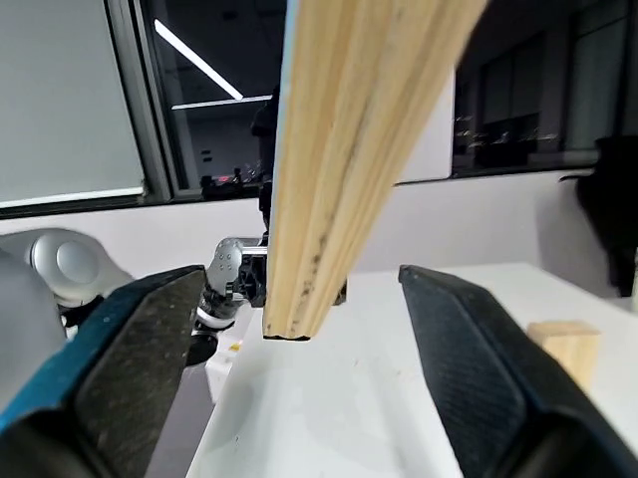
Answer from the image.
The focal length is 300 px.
### What distance is point (420, 291) from the camera at (metres)? Digits only.
0.089

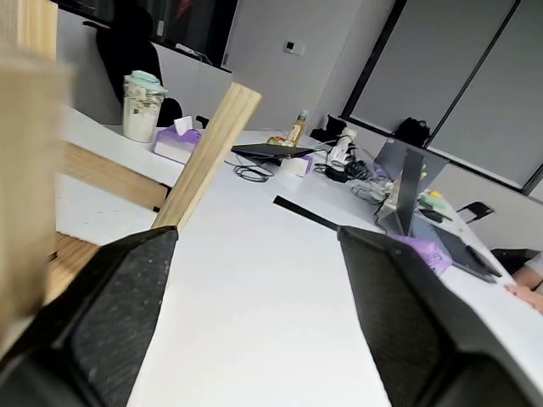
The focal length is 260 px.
### What distance is point (153, 161) from the camera at (metres)? Digits only.
0.560

